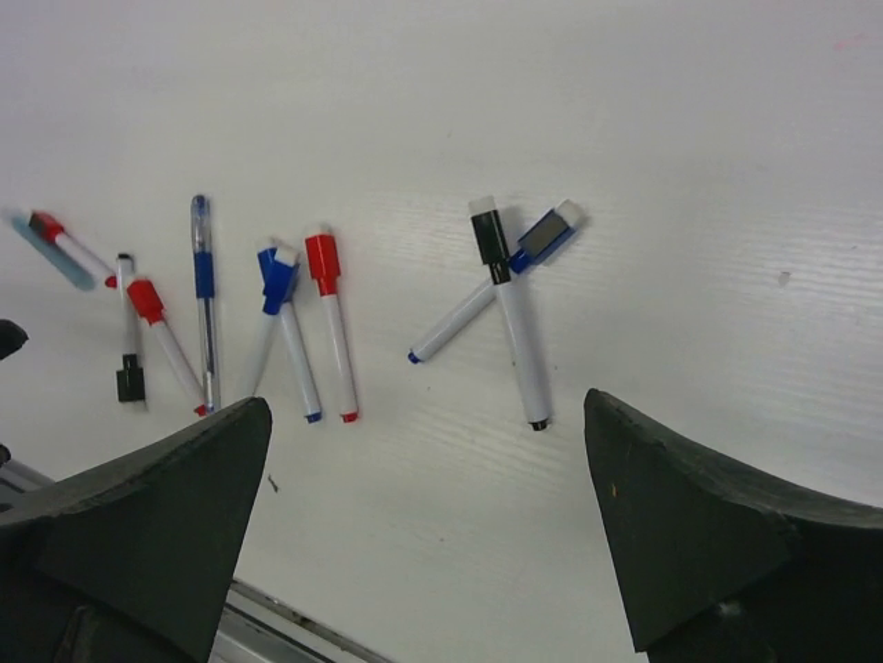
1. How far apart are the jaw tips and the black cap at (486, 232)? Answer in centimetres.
12.4 centimeters.
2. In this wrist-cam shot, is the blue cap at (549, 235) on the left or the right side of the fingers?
Right.
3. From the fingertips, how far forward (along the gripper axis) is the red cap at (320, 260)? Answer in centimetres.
14.3 centimeters.
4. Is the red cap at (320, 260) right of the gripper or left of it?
Left.
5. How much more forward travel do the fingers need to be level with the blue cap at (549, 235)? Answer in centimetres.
11.1 centimeters.
